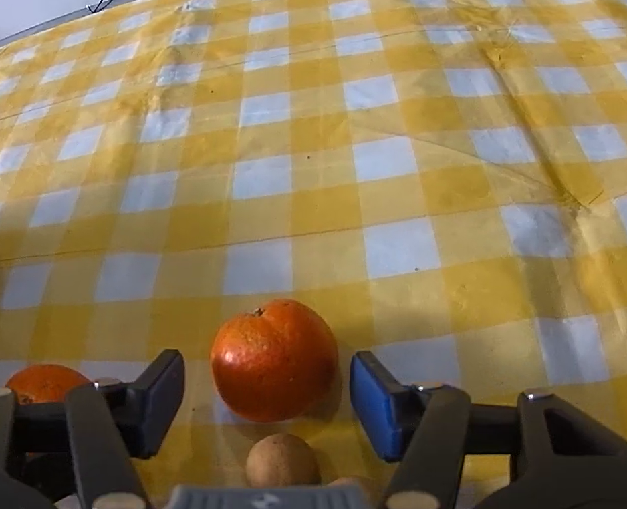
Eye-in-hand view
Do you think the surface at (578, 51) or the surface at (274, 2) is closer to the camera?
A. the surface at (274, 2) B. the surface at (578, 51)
B.
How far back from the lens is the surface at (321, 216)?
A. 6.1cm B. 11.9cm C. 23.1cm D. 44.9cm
C.
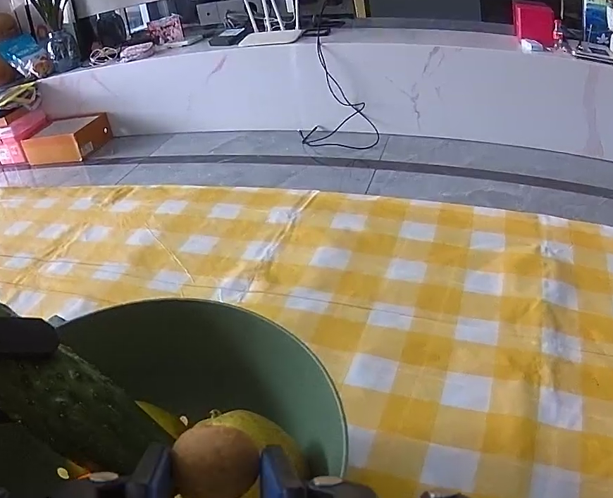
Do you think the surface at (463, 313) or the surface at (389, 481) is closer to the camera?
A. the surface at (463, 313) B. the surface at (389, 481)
B.
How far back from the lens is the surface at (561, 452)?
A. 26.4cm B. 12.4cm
A.
